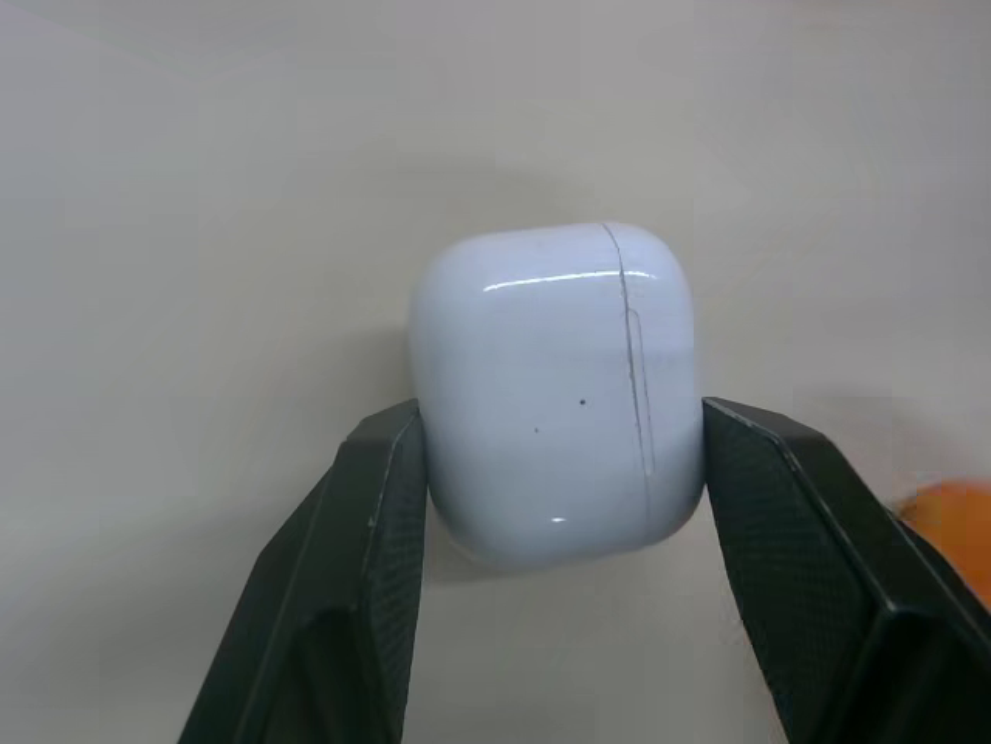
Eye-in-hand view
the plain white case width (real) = 1.6 inches.
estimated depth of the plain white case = 3.5 inches.
